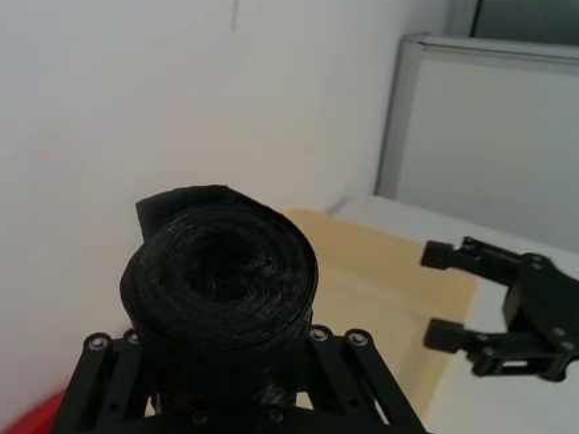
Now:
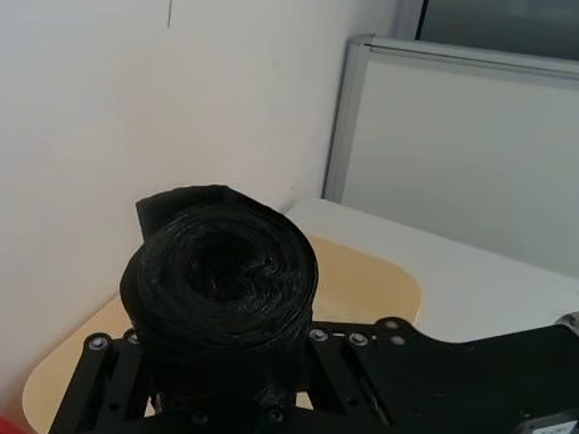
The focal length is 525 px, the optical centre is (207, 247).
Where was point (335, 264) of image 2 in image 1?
[390, 256]
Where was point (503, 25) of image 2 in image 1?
[563, 19]
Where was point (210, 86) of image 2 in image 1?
[270, 86]
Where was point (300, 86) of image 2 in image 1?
[354, 85]
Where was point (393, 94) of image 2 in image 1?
[447, 91]
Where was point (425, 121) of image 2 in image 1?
[480, 117]
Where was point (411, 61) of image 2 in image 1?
[465, 58]
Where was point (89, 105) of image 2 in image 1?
[164, 103]
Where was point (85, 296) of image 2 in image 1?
hidden
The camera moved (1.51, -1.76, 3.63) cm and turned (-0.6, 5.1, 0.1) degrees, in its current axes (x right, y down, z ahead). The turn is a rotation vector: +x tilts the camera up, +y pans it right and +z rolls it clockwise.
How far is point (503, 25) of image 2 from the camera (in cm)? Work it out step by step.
In image 1: (563, 19)
Lens distortion: too large to triangulate
Depth by eye ≈ 112.9 cm
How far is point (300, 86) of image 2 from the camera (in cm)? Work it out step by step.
In image 1: (354, 85)
Lens distortion: small
Without the rotation = (354, 85) rotated by (0.6, -5.1, -0.1) degrees = (305, 82)
Shift in x = 305 - 300 = 5 px, too small to triangulate
Depth by eye ≈ 76.6 cm
